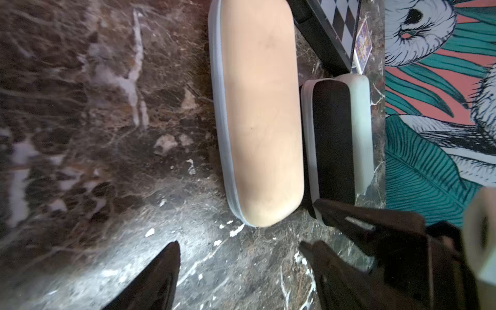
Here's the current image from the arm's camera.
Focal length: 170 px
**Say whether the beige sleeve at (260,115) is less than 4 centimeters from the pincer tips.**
No.

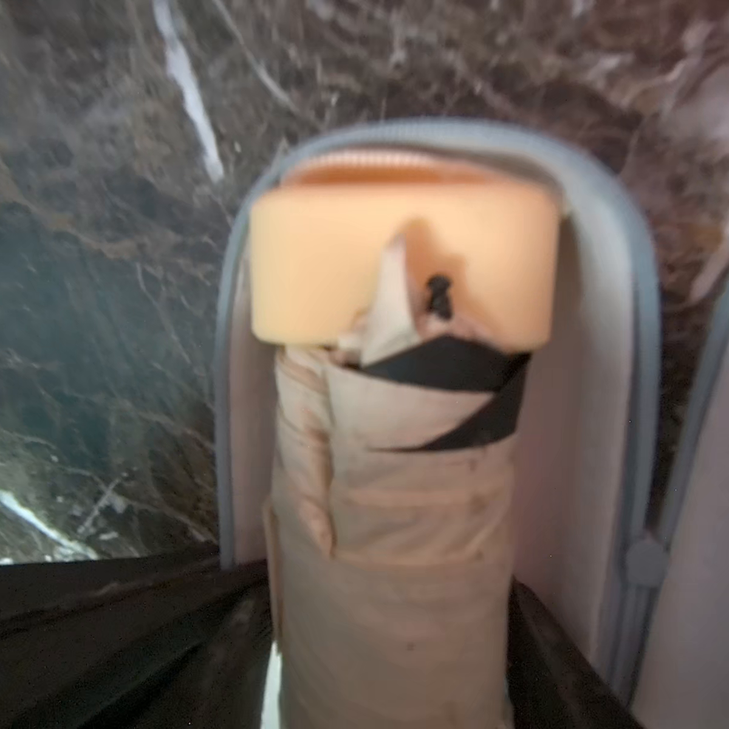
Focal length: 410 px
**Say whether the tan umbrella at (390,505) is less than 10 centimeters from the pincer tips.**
Yes.

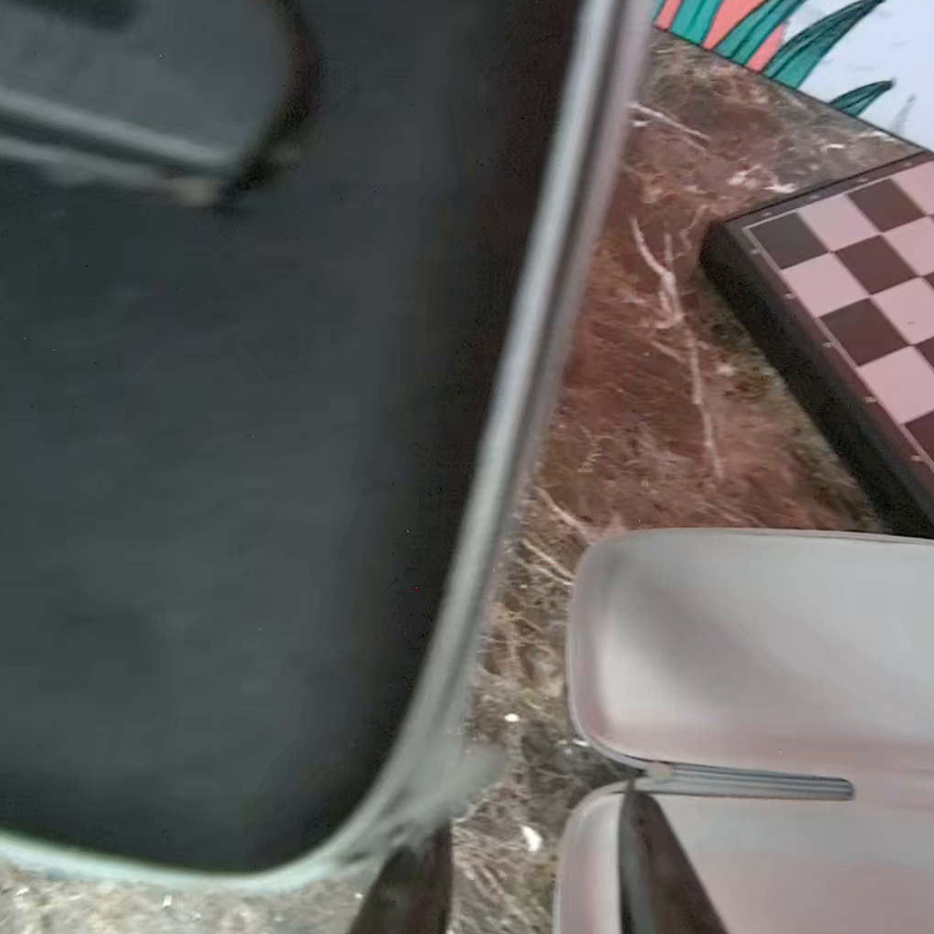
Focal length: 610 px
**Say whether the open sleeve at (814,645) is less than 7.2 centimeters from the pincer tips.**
No.

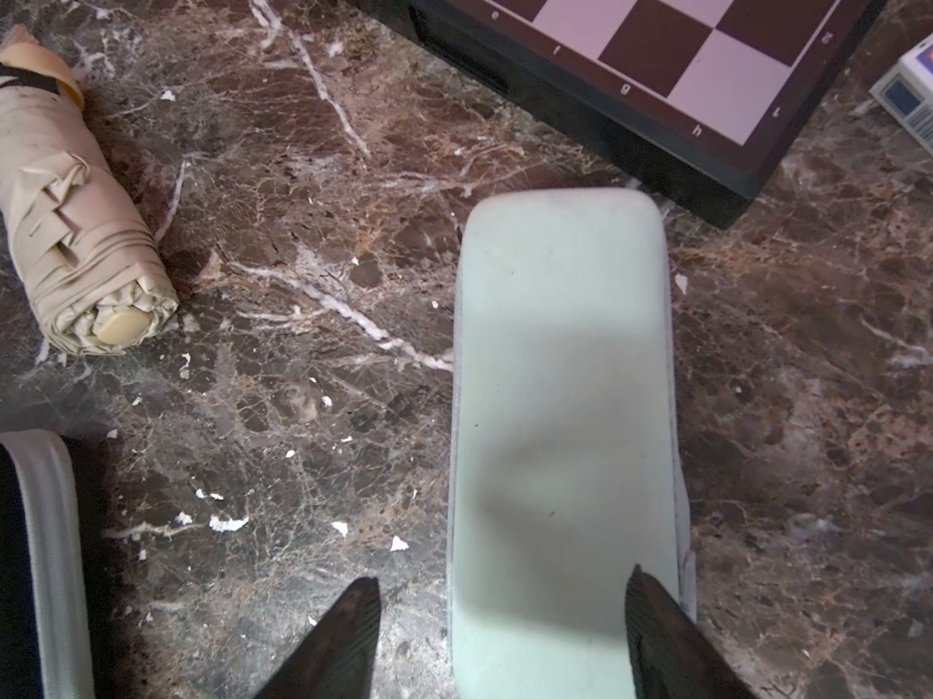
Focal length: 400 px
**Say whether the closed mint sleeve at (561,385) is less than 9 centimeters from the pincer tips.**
Yes.

